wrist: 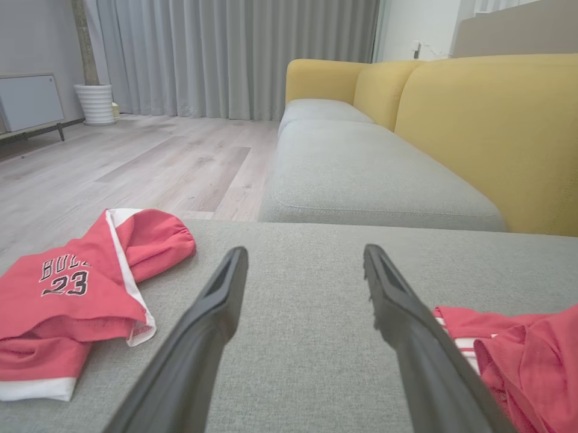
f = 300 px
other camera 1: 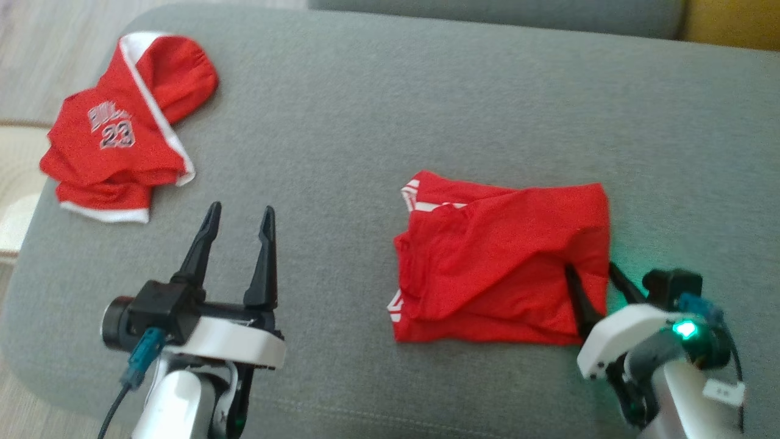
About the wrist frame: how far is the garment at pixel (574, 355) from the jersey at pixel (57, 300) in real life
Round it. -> 41cm.
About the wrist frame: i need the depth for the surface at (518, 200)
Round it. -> 66cm.
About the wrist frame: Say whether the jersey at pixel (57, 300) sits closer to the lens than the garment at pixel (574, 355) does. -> No.
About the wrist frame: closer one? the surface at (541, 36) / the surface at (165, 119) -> The surface at (541, 36).
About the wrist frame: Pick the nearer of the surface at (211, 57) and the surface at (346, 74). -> The surface at (346, 74).
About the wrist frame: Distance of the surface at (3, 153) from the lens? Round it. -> 208cm.
